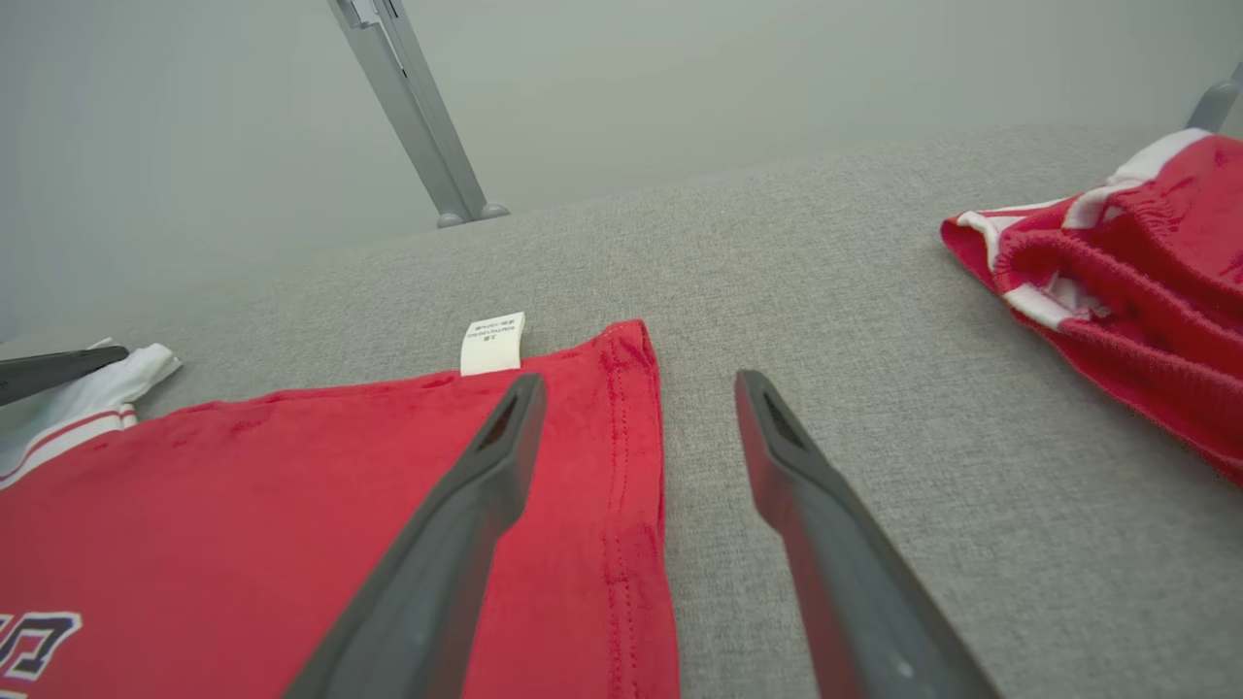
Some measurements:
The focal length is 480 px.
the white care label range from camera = 21.3 centimetres
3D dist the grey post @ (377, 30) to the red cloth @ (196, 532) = 54.3 centimetres
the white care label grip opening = 2.6 centimetres
